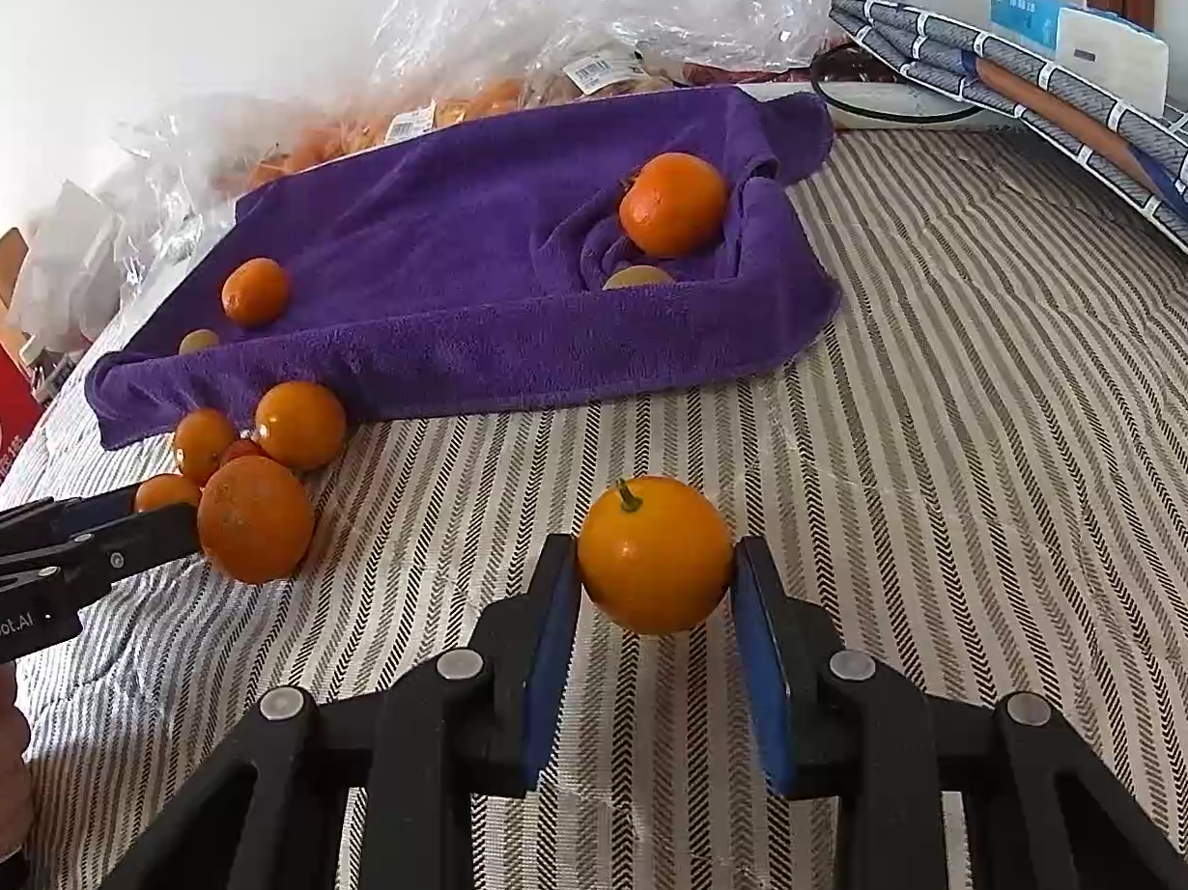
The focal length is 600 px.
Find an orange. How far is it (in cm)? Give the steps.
Location: (656, 548)
Endpoints: (598, 499), (710, 611)
Apparent size = √((710 - 598)² + (611 - 499)²) = 158 px
Actual size ≈ 3.0 cm
Depth = focal length × actual size / apparent size = 600 × 3.0 / 158 = 11.4 cm
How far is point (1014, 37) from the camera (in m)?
0.313
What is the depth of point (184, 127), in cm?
30.5
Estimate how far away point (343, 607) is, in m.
0.151
